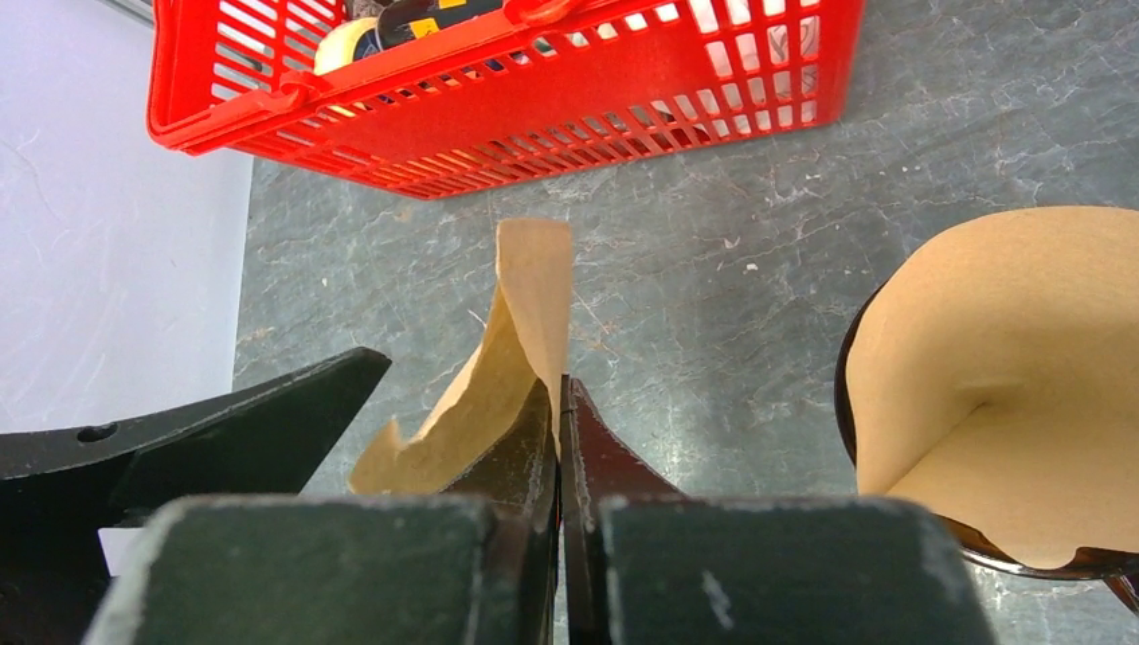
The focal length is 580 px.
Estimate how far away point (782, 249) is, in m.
0.418
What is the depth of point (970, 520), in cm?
15.3
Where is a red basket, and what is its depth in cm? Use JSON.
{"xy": [563, 86], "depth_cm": 33.4}
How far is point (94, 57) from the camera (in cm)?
63.3
